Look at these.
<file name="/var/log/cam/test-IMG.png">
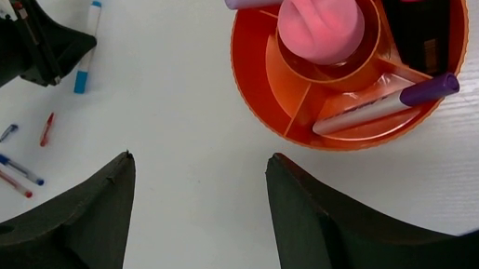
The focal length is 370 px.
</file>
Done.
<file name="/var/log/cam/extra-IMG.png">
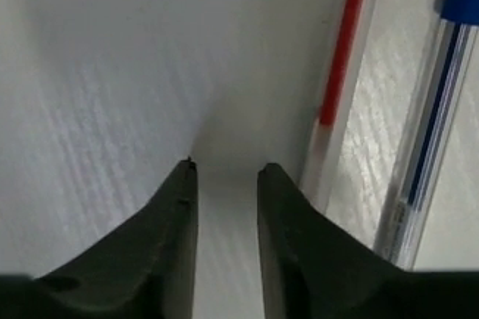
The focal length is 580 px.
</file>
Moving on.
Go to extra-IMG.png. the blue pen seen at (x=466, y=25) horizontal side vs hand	right
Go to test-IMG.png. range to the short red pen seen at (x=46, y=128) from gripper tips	43 cm
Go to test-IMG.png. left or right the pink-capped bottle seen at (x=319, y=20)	right
